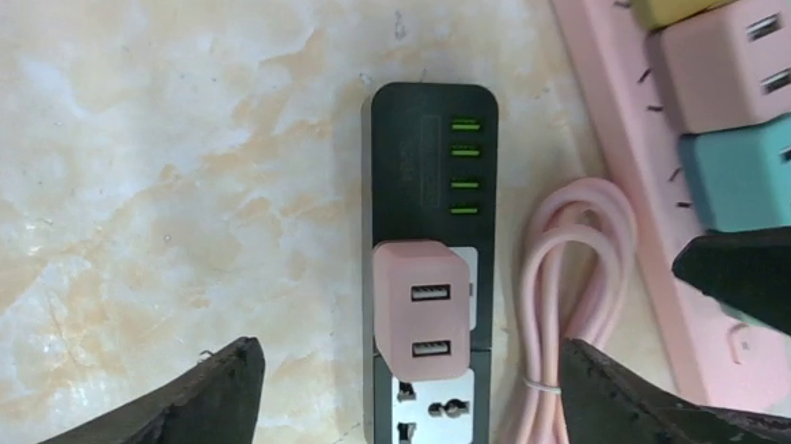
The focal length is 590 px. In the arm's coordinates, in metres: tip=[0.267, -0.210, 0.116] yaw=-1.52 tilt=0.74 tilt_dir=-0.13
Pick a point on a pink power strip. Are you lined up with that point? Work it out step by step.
Pink power strip: at (726, 353)
Spot straight below the gripper: (394, 326)
Gap right in the picture ≈ 0.157 m
Gap up in the picture ≈ -0.030 m
Picture right, in the arm's axes = (cos(yaw), sin(yaw)) = (cos(-1.52), sin(-1.52)) = (0.051, -0.999)
Picture up, in the arm's axes = (-sin(yaw), cos(yaw)) = (0.999, 0.051)
Move = gap right × picture right + gap up × picture up = 0.157 × (0.051, -0.999) + (-0.030) × (0.999, 0.051) = (-0.022, -0.158) m
New position = tip + move = (0.267, -0.210) + (-0.022, -0.158) = (0.245, -0.368) m
Length of the move = √((-0.022)² + (-0.158)²) = 0.160 m
Lined up (within 0.02 m)? 0.160 ≥ 0.02, so no
